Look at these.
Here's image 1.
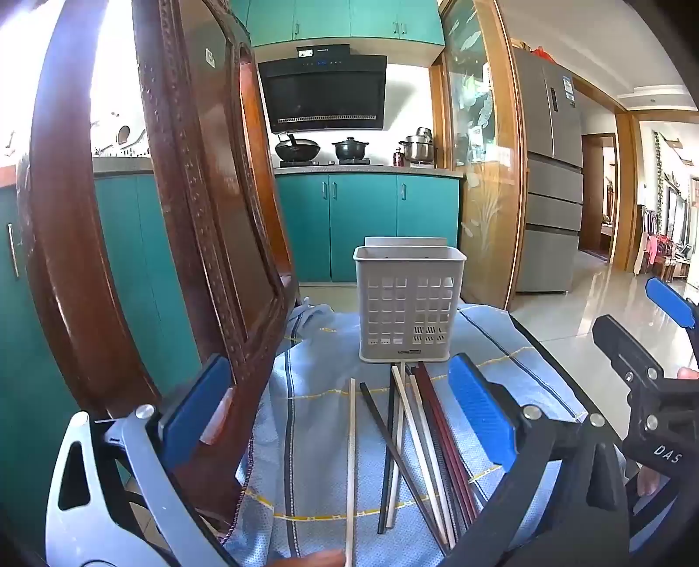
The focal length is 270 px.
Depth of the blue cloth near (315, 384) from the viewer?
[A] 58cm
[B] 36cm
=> B
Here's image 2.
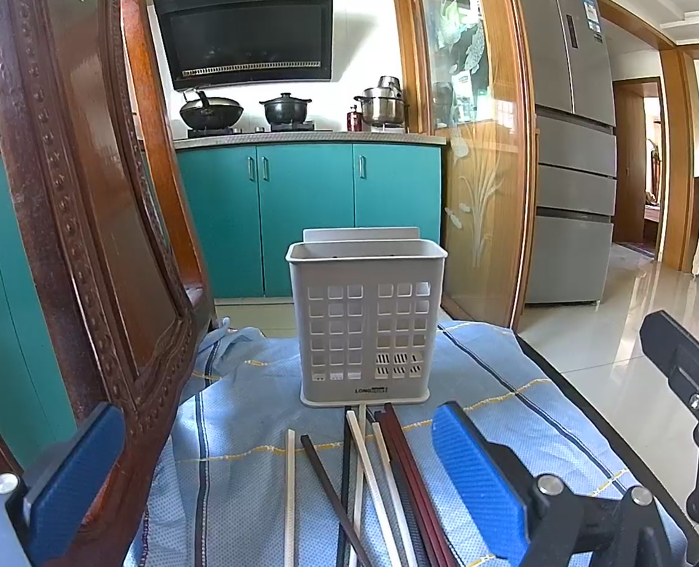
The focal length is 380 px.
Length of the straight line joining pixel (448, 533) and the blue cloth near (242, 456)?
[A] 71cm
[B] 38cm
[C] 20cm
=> C
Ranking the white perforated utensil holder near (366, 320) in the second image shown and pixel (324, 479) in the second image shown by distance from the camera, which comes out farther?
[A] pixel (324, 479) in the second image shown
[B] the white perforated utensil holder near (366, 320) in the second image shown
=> B
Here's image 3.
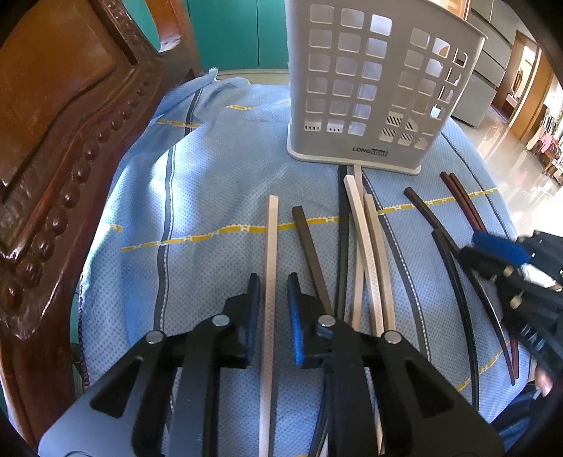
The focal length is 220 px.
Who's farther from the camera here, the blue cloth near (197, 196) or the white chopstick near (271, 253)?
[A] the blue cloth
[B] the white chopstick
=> A
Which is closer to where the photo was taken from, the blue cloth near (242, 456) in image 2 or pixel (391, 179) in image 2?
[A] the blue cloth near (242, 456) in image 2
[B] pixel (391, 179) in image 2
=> A
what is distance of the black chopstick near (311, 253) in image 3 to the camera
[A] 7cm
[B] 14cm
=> B
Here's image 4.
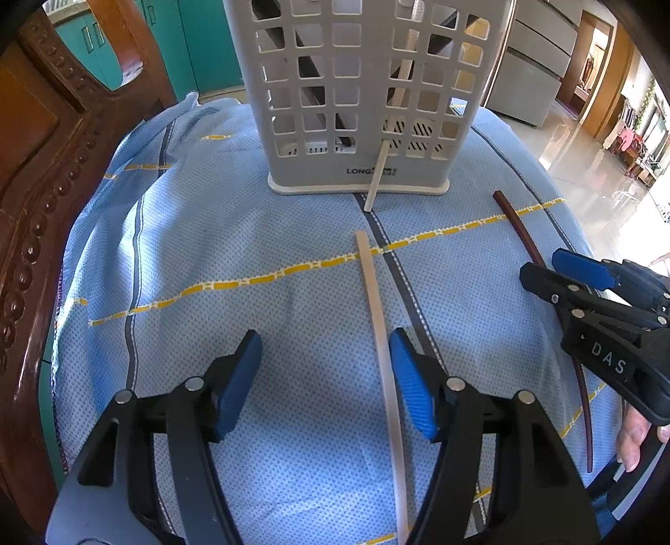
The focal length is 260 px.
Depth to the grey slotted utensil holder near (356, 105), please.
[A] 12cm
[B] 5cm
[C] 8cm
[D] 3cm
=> A
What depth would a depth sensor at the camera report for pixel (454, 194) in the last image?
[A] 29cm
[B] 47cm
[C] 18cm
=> C
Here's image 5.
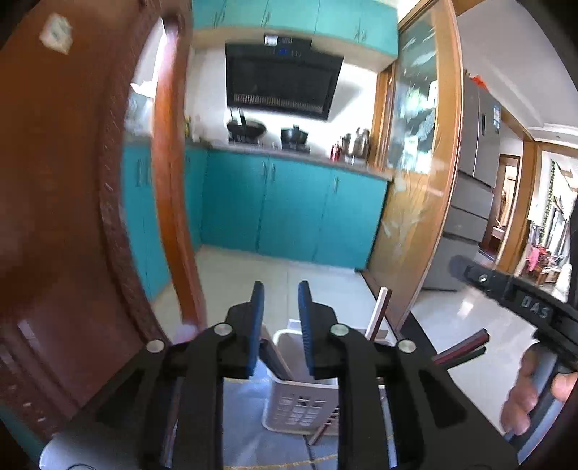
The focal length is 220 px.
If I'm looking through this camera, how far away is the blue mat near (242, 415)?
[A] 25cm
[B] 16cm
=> A
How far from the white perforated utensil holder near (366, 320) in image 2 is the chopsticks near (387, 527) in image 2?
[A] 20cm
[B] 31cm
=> A
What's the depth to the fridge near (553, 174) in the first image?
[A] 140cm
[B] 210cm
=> A
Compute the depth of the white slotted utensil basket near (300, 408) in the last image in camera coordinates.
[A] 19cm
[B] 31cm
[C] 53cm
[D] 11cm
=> A
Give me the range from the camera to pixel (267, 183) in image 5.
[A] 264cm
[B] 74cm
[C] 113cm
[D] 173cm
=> D
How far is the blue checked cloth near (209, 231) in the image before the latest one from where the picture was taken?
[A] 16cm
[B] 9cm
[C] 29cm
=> A
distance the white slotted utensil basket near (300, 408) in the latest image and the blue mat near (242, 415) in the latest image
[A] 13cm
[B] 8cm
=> A
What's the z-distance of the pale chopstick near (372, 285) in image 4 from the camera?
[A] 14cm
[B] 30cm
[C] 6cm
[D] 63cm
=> A
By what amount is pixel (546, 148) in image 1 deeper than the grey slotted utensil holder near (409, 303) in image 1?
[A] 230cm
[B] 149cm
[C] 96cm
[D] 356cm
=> C
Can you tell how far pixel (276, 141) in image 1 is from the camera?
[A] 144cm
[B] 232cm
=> B
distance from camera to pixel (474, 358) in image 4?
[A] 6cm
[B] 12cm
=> B
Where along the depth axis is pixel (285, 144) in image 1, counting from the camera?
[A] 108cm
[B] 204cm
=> B
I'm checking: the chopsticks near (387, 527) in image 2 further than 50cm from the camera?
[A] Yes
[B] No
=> B
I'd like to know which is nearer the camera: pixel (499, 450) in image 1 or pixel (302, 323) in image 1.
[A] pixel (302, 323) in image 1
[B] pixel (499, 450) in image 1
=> B
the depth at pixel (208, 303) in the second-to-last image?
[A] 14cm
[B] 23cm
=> A
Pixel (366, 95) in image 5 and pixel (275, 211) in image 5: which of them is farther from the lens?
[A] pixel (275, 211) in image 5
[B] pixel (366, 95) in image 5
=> B
